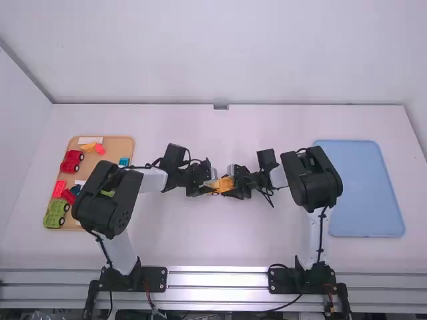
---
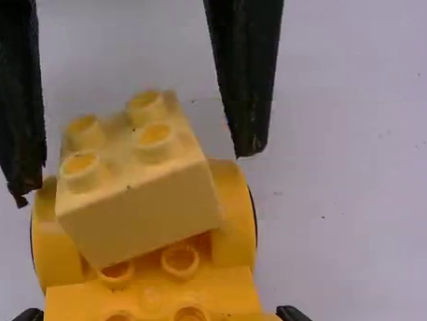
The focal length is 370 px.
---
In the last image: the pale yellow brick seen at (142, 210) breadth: 3.2 centimeters
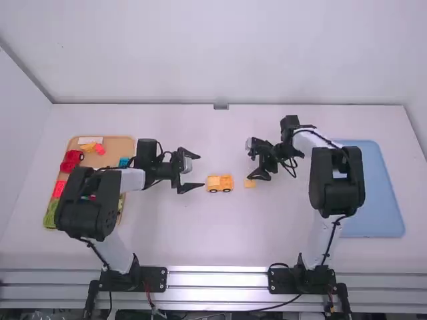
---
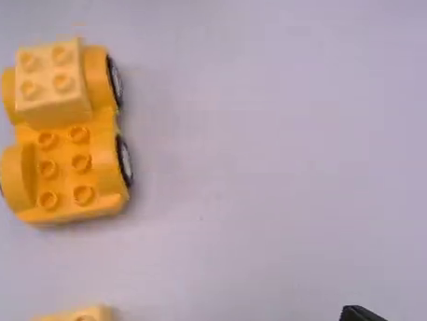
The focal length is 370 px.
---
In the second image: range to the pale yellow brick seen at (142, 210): 7.8 centimeters
